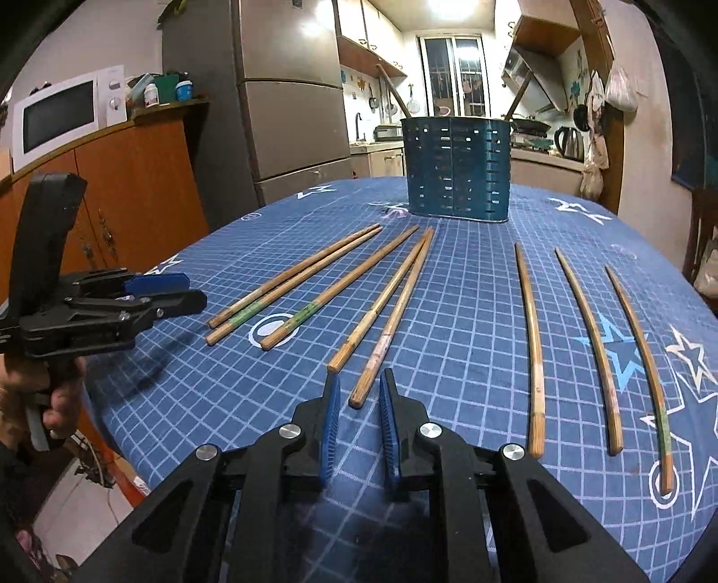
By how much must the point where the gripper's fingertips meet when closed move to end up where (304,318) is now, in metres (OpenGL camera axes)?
(-0.037, 0.028, -0.055)

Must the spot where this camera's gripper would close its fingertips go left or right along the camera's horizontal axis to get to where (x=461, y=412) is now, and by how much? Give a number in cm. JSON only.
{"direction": "right", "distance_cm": 4.6}

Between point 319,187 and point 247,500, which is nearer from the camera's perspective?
point 247,500

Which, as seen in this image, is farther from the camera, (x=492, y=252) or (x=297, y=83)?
(x=297, y=83)

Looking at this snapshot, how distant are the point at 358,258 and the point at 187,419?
20.2cm

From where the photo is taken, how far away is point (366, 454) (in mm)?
102

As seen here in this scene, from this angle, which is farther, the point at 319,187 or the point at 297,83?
the point at 297,83

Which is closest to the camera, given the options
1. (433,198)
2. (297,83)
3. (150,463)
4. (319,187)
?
(150,463)

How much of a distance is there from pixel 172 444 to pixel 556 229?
1.470 ft

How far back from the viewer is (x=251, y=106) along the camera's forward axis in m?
0.633

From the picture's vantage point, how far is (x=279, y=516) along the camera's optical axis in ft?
0.143

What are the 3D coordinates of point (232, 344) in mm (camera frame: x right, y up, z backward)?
(-85, -26, -173)

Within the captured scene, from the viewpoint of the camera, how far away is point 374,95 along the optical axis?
2.501m

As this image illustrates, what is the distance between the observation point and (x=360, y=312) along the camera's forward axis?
0.187 meters

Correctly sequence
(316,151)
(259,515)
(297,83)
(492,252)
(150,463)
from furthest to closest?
(316,151) → (297,83) → (492,252) → (150,463) → (259,515)

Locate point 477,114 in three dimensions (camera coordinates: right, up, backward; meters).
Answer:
(1.442, 2.306, -2.521)

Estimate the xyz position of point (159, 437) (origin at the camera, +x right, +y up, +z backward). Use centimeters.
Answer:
(-10.7, -7.1, -10.8)

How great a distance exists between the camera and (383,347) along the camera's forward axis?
5.90 inches

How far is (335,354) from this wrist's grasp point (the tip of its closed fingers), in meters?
0.026

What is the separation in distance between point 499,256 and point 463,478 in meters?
0.232

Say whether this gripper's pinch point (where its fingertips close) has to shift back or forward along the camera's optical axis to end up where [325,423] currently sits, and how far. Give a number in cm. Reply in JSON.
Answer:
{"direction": "back", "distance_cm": 4.7}

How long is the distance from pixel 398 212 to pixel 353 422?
33.2cm

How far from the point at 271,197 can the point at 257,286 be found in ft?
2.260

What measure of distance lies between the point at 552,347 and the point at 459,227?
0.215m

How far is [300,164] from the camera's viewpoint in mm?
882

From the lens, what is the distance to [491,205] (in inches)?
12.32

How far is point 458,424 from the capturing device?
0.108m
